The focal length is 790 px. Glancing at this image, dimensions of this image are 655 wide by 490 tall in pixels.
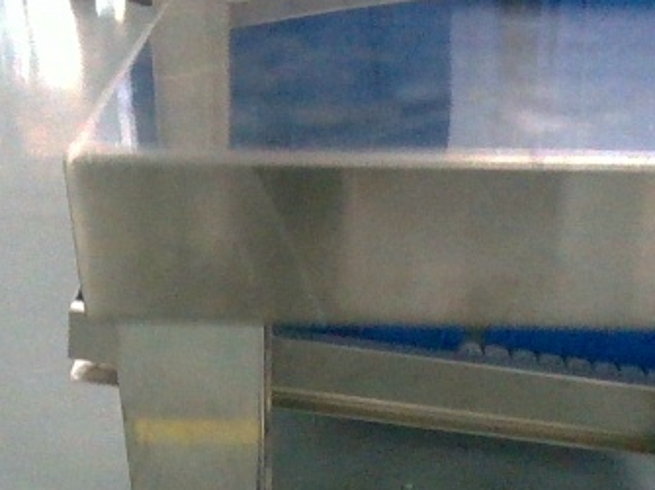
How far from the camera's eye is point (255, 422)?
0.727ft

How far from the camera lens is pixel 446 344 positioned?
38.46 inches

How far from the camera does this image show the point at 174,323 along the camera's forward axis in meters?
0.186

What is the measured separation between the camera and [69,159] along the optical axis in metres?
0.169

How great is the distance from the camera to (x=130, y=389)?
212 millimetres

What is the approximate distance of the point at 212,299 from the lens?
7.15 inches

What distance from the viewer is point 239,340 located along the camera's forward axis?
8.02 inches

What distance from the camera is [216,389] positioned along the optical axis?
0.694ft

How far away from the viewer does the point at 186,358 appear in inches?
8.07
